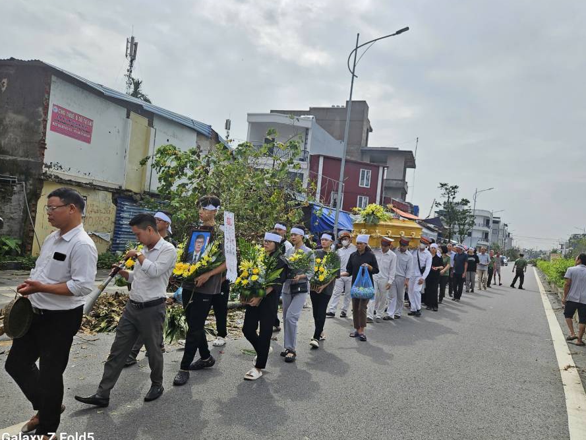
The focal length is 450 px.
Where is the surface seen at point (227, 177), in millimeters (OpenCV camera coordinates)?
(-1698, -1099, 11898)

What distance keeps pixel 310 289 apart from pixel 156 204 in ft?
26.2

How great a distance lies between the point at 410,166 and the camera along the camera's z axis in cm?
5238

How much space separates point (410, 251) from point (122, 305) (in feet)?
22.7

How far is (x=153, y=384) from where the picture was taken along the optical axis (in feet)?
14.4

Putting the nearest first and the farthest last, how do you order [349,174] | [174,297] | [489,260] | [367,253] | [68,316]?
1. [68,316]
2. [174,297]
3. [367,253]
4. [489,260]
5. [349,174]

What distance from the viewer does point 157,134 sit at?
18.2 m

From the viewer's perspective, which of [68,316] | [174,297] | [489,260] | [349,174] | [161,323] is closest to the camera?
[68,316]

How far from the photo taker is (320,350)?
22.5 feet

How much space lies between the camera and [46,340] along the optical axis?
3333mm

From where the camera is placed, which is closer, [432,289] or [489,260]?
[432,289]

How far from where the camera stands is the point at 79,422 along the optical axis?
375 cm

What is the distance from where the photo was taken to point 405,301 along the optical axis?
13664mm

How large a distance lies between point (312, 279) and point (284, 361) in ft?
4.53

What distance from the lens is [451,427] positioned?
4238mm

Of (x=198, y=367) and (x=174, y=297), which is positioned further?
(x=174, y=297)

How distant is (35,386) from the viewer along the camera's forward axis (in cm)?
344

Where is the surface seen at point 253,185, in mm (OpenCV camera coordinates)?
(-1034, -916, 11961)

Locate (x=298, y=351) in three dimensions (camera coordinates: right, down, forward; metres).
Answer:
(0.08, 1.95, 6.67)

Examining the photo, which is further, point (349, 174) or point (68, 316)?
point (349, 174)

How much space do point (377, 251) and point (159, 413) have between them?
7.34 m

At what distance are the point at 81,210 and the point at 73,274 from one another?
1.71 ft

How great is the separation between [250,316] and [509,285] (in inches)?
938
